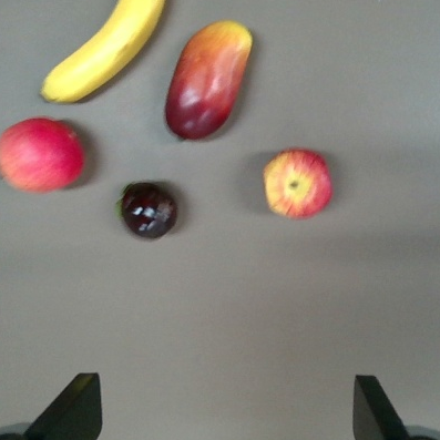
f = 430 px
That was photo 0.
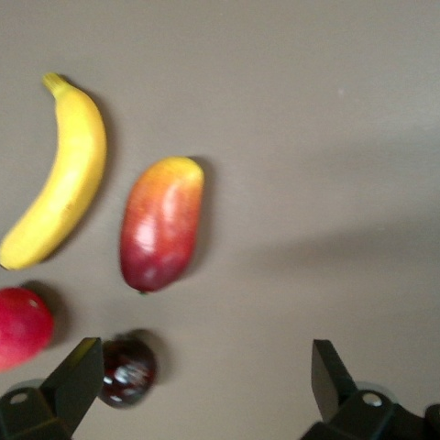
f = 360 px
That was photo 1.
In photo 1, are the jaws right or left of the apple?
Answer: Right
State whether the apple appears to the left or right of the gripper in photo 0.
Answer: Right
